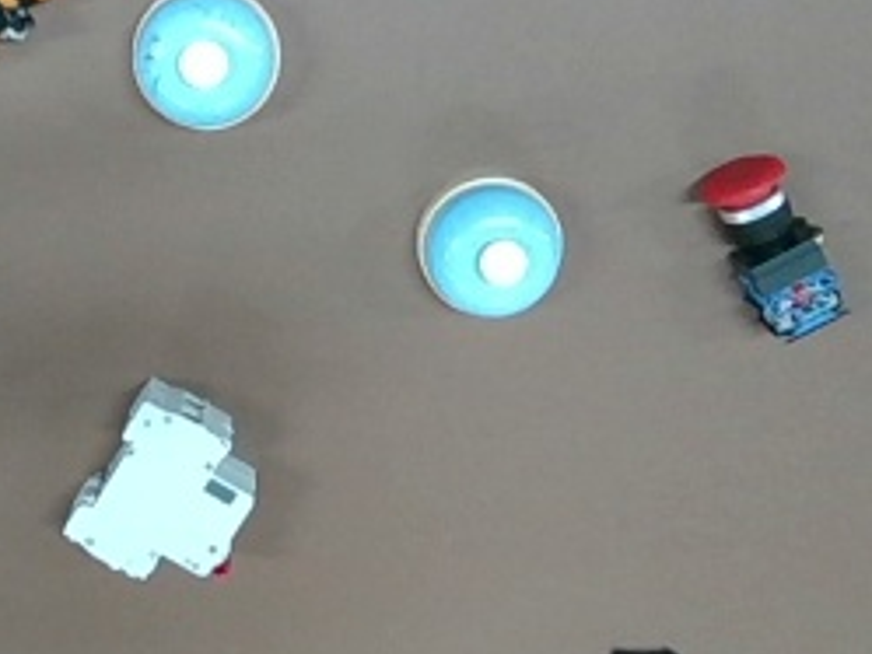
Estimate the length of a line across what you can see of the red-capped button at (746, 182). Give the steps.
Physical size ≈ 3.7 cm
Edges: (703, 197), (786, 169)
Apparent size = √((786 − 703)² + (197 − 169)²) = 88 px
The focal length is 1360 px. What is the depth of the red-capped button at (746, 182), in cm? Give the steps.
Distance = focal length × physical size / apparent size = 1360 × 3.7 / 88 = 57.2 cm
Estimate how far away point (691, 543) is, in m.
0.643
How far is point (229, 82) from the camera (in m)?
0.571
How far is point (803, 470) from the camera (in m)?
0.637
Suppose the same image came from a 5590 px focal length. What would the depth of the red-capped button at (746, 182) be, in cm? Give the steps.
Distance = focal length × physical size / apparent size = 5590 × 3.7 / 88 = 235.0 cm
